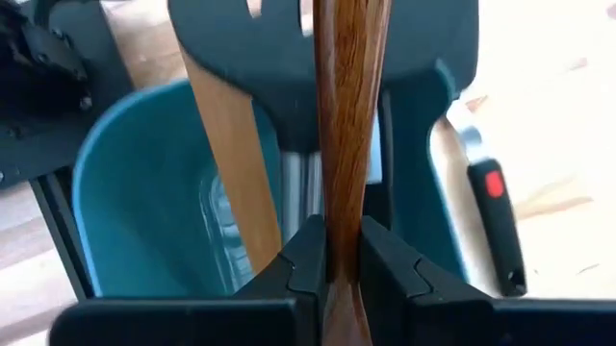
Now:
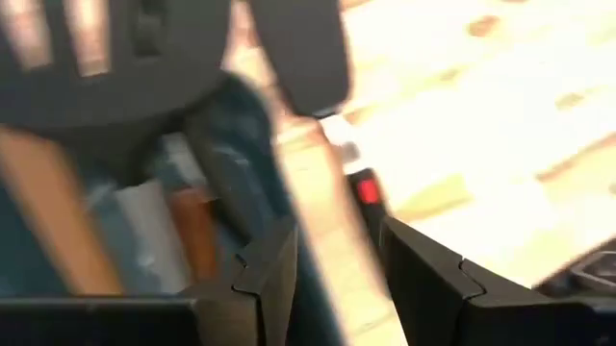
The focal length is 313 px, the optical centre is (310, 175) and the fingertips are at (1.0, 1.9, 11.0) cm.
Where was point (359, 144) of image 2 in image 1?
[481, 134]
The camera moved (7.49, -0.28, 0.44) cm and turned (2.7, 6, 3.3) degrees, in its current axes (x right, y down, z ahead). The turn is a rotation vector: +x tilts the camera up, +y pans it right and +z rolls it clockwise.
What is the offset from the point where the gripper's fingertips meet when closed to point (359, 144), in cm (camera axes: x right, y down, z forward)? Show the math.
In image 1: (481, 134)
Lens distortion: small
Corrected for the turn = (481, 134) rotated by (-2.7, -6, -3.3) degrees = (438, 142)
Parallax in x = 438 − 359 = 79 px
Pixels from centre = 438 − 310 = 128 px
Depth = (focal length × move right − pixels from centre × move ahead) / parallax = (313 × 7.49 − 128 × 0.44) / 79 = (2344.37 − 56.32) / 79 = 2288.05 / 79 = 29.0 cm
Right of the camera = (x − centre x) × depth / focal length = (359 − 310) × 29.0 / 313 = 4.5 cm
Down from the camera = (y − centre y) × depth / focal length = (144 − 175) × 29.0 / 313 = -2.9 cm
Offset = (right, down, depth) − fingertips = (4.5, -2.9, 29.0) − (1.0, 1.9, 11.0) = (3.5, -4.8, 18.0) cm
Would the fingertips close on that exact spot? no
